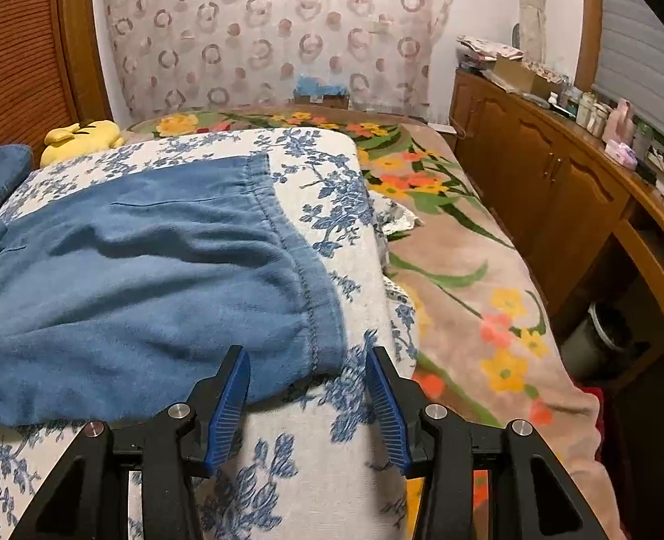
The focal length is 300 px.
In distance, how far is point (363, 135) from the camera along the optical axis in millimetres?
1148

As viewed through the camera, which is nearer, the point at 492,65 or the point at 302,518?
the point at 302,518

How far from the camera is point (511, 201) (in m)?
1.34

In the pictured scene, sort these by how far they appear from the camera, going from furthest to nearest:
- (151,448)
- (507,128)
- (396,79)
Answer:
(396,79) > (507,128) > (151,448)

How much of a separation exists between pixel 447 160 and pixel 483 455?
1.17 m

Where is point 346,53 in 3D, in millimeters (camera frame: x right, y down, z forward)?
(128, -1376, 1662)

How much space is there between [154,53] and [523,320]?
2356 millimetres

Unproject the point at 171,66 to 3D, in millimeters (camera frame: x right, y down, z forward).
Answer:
(-1018, -1375, 1562)

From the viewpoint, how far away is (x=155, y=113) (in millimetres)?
1788

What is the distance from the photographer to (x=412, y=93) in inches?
72.32

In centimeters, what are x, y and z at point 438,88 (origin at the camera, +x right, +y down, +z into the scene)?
(74.6, -123.0, 180.4)

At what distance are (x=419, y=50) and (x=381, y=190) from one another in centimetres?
149.8

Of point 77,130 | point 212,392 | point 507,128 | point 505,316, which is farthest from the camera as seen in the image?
point 507,128

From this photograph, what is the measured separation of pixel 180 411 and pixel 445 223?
767 millimetres

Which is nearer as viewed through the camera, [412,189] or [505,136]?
[412,189]

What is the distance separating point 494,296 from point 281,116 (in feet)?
3.65

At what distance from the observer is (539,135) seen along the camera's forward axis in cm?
106.9

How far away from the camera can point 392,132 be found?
48.08 inches

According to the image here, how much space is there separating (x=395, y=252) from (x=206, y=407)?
595 millimetres

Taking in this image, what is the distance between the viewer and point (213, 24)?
1421 millimetres

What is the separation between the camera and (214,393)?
0.291 ft

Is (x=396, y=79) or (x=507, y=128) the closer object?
(x=507, y=128)

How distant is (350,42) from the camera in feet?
5.28
